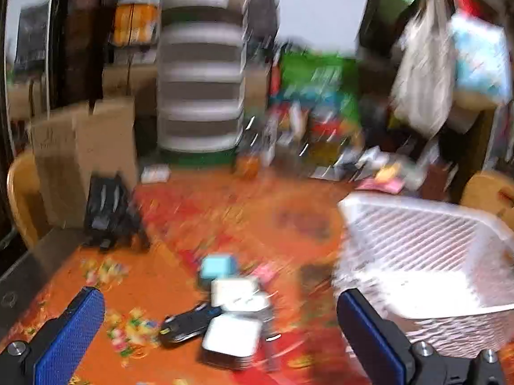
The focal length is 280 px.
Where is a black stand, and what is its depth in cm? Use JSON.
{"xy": [106, 214], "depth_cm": 42.1}
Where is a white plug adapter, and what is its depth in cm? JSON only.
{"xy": [235, 292], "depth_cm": 31.3}
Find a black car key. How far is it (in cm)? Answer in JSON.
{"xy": [187, 323], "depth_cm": 28.2}
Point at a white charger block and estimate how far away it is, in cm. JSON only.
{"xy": [230, 337], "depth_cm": 25.6}
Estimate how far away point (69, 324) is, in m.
0.08
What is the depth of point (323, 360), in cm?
26.3
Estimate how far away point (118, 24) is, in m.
1.05
